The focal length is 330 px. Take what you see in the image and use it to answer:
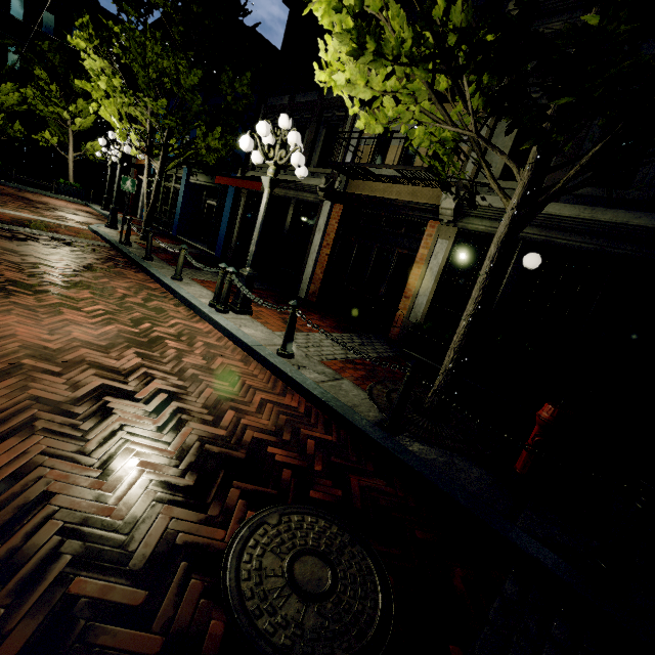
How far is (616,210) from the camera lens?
5.53m

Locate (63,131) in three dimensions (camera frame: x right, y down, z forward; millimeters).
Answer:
(-16333, -12146, 20297)

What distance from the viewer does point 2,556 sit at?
63.2 inches

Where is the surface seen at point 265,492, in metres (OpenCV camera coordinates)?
(-0.47, 1.25, 2.48)

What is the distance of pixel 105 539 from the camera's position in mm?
1821

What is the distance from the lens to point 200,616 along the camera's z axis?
160 centimetres

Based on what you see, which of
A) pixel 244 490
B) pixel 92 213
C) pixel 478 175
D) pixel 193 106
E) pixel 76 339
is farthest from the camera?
pixel 92 213

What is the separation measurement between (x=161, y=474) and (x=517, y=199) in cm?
447

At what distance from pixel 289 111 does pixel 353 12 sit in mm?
10290

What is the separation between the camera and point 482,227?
23.1 feet

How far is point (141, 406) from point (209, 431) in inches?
26.7

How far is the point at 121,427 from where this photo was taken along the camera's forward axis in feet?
8.86

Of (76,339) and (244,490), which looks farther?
(76,339)

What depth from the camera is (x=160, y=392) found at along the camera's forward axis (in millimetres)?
3346

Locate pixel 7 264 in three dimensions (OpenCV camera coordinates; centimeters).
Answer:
(-558, -110, 571)

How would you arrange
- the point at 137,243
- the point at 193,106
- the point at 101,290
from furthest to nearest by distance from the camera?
the point at 137,243 > the point at 193,106 > the point at 101,290

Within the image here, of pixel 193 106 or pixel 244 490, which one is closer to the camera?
pixel 244 490

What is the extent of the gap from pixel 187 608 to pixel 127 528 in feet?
1.97

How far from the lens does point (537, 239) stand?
636cm

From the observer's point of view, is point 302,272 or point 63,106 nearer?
point 302,272

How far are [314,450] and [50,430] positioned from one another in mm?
2119

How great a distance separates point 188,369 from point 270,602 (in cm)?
279

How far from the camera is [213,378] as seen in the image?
13.0 feet
